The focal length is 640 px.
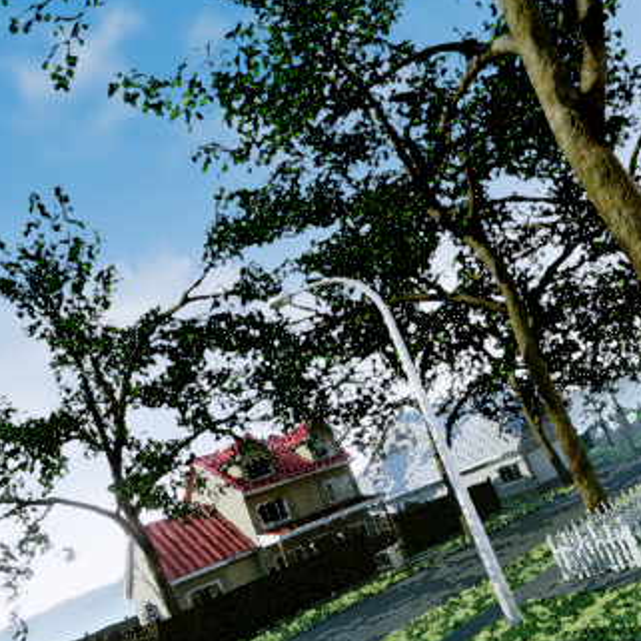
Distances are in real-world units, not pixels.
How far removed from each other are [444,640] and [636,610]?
15.4ft

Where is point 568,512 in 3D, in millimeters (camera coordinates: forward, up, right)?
(27000, -8543, 10899)

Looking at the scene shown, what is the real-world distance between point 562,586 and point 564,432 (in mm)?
8476

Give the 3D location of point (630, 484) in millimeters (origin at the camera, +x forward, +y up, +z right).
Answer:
(28363, -7655, 14246)

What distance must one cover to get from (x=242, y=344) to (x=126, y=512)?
9.36 meters

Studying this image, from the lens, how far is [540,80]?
51.0 ft

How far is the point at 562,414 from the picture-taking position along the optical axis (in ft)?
72.2

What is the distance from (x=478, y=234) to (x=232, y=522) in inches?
833

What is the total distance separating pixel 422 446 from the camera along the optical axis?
5119 cm

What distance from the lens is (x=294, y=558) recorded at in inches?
1346

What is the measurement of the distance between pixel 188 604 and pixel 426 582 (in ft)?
45.7

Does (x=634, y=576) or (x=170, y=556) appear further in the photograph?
(x=170, y=556)

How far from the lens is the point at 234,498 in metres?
34.9

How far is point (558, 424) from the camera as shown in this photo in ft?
72.2

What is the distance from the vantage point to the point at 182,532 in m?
34.1

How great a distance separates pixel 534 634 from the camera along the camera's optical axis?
11.4 metres

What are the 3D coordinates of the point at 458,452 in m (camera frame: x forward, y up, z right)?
(46.16, -9.98, 10.20)

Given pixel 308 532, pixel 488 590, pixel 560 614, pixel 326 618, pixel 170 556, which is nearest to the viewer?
pixel 560 614

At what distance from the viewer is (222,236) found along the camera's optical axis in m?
25.7

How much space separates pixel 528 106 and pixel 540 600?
52.6 ft

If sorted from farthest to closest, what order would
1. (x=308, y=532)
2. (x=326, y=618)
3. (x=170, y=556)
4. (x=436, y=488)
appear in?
(x=436, y=488) → (x=308, y=532) → (x=170, y=556) → (x=326, y=618)

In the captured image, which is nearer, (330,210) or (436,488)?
(330,210)

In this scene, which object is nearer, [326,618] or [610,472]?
[326,618]
